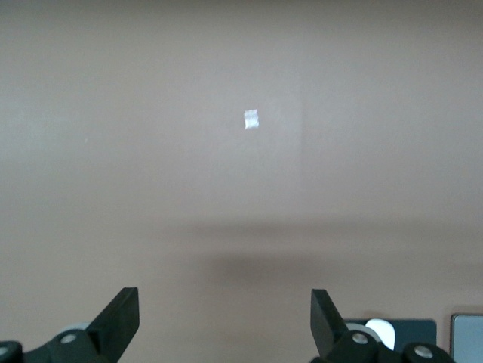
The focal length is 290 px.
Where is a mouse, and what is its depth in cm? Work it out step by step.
Location: (378, 330)
Endpoints: (372, 319), (395, 341)
Size in pixels = sqrt((395 - 372)^2 + (341 - 319)^2) = 32 px
Actual size: about 5.8 cm
Distance = focal length * actual size / size in pixels = 290 * 5.8 / 32 = 52.6 cm
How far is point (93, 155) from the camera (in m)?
0.57
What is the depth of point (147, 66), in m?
0.54
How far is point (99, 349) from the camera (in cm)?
11.4
